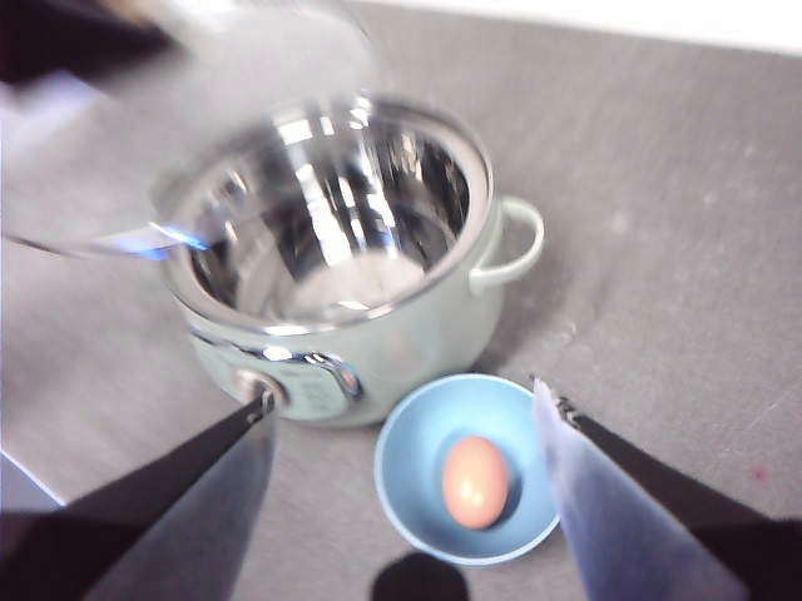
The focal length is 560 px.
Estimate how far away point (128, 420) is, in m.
0.46
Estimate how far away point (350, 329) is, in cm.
32.5
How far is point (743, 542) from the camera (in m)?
0.06
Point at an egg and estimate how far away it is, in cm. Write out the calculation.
Location: (476, 481)
Endpoints: (475, 436), (475, 529)
Size in pixels = 529 − 436 = 93 px
Actual size ≈ 5.6 cm
Distance from the camera = focal length × actual size ÷ size in pixels = 560 × 5.6 ÷ 93 = 33.7 cm
